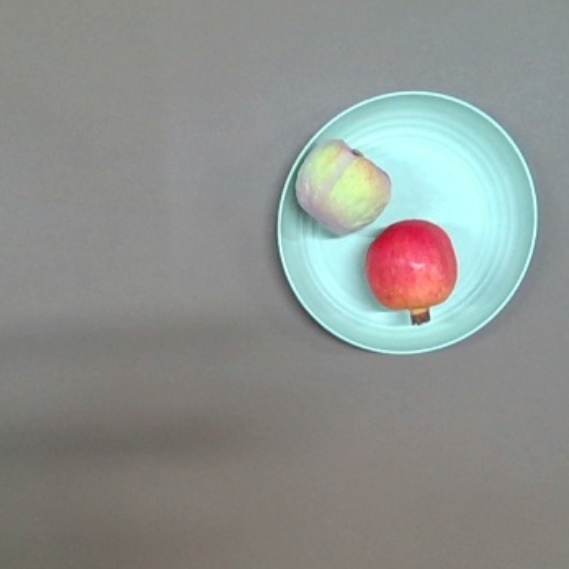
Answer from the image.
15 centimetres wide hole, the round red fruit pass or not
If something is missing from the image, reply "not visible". yes
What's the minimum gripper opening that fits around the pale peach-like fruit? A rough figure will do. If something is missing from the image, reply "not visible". 8 centimetres
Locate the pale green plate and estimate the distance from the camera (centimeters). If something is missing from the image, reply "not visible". (479, 154), 54 centimetres
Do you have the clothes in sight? no
